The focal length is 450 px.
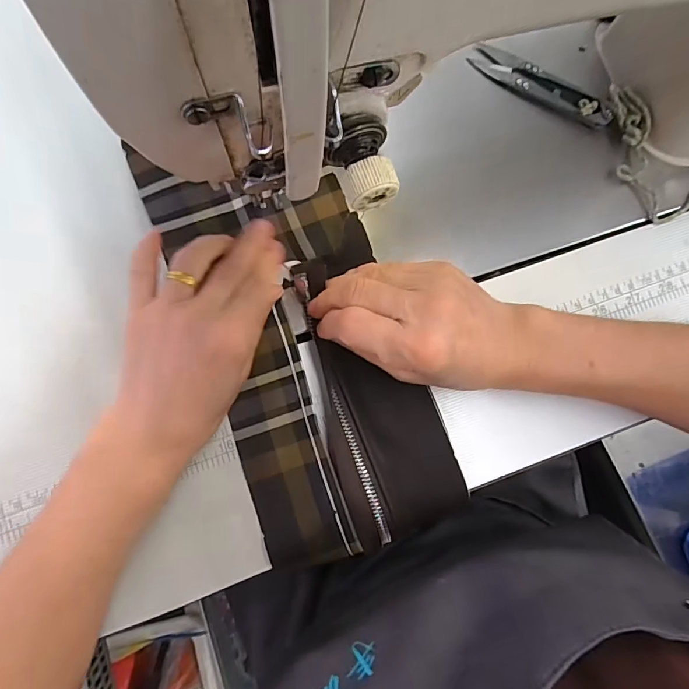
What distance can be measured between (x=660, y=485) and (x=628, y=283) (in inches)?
14.39

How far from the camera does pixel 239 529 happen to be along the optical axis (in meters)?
0.262

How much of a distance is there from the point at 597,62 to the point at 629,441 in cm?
42.1

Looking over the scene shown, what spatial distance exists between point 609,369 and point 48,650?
31.3 centimetres

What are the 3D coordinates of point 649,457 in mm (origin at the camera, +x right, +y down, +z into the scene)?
(365, 135, 537)

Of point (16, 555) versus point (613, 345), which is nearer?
point (16, 555)

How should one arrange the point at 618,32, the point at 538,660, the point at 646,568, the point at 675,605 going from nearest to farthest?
the point at 538,660 < the point at 675,605 < the point at 646,568 < the point at 618,32

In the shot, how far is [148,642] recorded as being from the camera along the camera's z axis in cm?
76.8

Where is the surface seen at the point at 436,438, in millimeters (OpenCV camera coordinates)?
(56, 57, 272)

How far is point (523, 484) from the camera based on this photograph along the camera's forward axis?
1.432 feet

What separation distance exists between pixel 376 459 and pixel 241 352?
105 mm

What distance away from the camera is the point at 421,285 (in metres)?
0.228

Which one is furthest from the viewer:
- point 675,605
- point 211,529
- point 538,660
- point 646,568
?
point 211,529

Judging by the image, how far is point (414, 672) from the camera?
19.3cm

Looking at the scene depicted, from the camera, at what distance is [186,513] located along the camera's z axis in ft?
0.861

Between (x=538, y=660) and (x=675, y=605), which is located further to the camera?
(x=675, y=605)

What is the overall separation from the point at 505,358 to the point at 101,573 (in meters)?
0.232

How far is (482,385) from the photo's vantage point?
0.242 meters

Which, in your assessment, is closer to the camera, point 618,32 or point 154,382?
point 154,382

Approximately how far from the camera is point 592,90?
12.04 inches

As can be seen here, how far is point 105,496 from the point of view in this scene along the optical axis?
0.711 ft

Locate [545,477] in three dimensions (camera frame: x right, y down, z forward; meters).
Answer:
(0.194, 0.128, 0.433)

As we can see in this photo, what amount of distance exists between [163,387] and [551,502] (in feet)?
1.231
